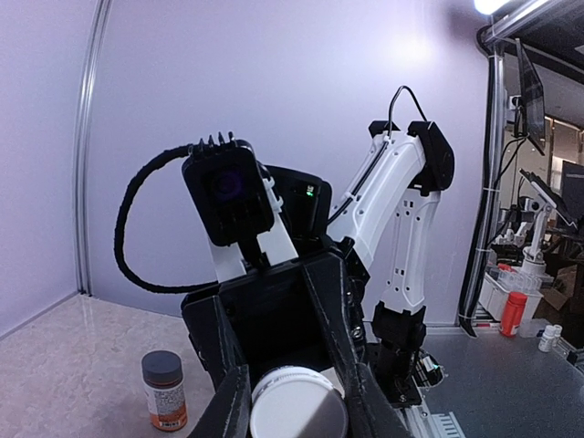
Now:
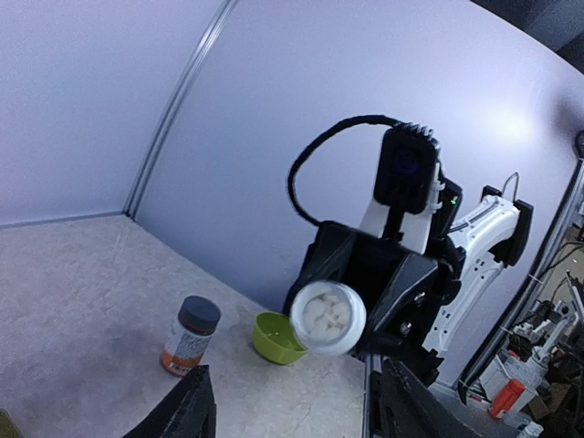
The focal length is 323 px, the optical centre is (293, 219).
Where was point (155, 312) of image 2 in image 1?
[133, 377]
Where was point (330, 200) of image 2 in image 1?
hidden
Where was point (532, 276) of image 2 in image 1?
[487, 189]
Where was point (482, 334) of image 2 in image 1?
[461, 263]
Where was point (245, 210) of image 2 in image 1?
[183, 241]
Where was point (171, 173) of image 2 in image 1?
[104, 236]
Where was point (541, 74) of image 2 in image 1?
out of view
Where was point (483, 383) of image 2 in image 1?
[485, 306]
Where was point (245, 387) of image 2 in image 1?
hidden
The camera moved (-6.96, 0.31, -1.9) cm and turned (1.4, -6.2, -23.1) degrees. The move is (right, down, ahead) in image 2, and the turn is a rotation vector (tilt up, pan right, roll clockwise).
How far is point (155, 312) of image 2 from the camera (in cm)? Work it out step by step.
Match in image 1: (133, 377)
Lens distortion: too large to triangulate
Depth: about 48.8 cm
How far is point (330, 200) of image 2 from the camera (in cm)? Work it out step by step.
Match in image 1: hidden, so can't triangulate
Depth: about 73.9 cm
